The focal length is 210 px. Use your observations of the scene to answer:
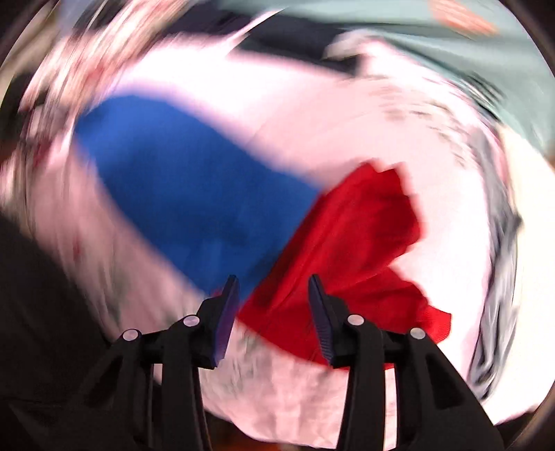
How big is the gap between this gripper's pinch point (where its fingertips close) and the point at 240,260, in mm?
57

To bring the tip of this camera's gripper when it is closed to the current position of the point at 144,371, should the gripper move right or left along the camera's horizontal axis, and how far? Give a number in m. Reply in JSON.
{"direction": "left", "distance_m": 0.050}

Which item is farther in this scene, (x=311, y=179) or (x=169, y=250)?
(x=311, y=179)

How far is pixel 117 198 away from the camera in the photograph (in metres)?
0.193

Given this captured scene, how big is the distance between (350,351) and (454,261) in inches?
9.16

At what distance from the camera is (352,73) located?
11.26 inches

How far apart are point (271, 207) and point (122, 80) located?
494mm

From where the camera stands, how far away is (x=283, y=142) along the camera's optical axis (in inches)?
9.48

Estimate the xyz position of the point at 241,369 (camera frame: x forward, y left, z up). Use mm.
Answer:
(143, 27, -114)

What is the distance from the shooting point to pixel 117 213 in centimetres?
18.8

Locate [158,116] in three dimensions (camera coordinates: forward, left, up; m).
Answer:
(0.224, 0.154, 0.146)

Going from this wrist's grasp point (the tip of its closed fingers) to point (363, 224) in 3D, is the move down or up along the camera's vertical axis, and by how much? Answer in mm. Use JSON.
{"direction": "up", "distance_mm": 39}

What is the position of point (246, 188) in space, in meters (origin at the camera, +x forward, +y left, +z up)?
(0.198, 0.026, 0.037)

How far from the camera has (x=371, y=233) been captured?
0.185 meters

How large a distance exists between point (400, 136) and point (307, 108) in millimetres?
144

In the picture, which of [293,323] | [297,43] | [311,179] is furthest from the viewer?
[297,43]

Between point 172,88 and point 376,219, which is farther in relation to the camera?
point 172,88

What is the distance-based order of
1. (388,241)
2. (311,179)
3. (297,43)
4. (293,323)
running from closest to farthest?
(293,323)
(388,241)
(311,179)
(297,43)

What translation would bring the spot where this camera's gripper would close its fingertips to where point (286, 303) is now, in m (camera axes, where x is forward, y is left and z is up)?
(0.031, -0.008, -0.023)

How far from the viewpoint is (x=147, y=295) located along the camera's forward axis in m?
0.162

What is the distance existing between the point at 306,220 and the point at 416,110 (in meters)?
0.318

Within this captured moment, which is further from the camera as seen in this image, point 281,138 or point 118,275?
point 281,138

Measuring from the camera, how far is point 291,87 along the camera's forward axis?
281 millimetres

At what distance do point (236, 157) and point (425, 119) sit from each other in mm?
337

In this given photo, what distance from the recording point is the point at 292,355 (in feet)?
0.483

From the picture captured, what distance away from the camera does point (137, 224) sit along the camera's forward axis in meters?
0.185

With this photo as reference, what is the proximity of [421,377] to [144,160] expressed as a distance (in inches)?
11.11
